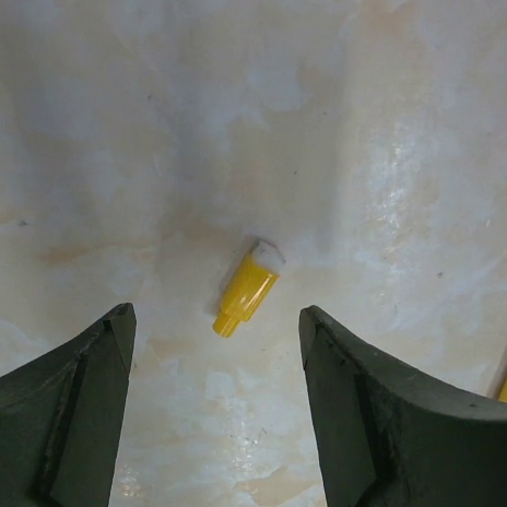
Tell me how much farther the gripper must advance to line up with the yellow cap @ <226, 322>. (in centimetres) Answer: 1.1cm.
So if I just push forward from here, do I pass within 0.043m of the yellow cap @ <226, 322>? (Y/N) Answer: Y.
